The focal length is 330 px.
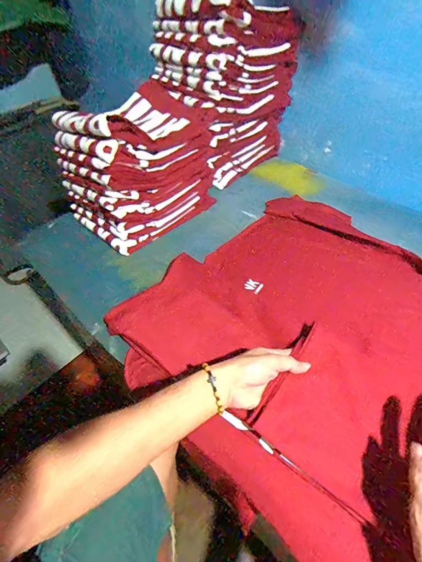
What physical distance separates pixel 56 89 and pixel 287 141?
120.0 centimetres

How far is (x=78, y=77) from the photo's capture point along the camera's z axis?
1.42 meters

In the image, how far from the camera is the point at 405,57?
2.209 ft

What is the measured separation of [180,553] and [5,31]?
1.66 m

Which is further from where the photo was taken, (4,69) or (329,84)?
(4,69)

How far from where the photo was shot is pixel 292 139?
0.88 metres

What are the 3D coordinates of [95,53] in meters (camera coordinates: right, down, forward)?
(-0.482, -0.946, 1.378)

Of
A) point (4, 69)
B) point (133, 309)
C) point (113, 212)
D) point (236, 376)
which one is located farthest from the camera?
point (4, 69)

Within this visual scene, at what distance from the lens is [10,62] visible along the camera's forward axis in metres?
1.25

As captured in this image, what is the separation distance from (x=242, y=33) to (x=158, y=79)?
0.21m

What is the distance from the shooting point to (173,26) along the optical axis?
2.183ft

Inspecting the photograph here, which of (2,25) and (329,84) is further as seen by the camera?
(2,25)

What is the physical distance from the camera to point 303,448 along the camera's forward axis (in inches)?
16.83

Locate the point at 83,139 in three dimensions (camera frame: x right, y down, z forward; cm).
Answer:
(-22.8, -25.2, 59.1)

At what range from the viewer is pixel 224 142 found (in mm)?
753

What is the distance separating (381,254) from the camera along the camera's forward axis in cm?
62.7

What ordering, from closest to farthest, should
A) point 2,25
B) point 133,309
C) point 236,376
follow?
point 236,376
point 133,309
point 2,25

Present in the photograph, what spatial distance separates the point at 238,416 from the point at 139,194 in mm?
444

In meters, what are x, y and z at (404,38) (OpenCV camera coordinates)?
(0.386, -0.484, 0.660)

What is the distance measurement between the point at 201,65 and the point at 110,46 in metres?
0.96

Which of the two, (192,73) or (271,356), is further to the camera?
(192,73)

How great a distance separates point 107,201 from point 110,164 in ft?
0.24

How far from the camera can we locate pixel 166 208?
2.343 ft
